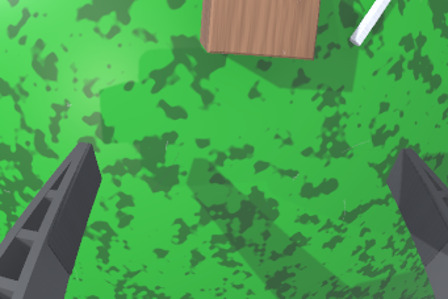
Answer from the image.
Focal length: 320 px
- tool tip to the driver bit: 3.5 in.
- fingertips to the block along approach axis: 0.9 in.
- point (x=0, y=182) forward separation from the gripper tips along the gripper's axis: 0.7 in.
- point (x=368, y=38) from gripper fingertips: 3.4 in.
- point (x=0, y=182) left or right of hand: Left.
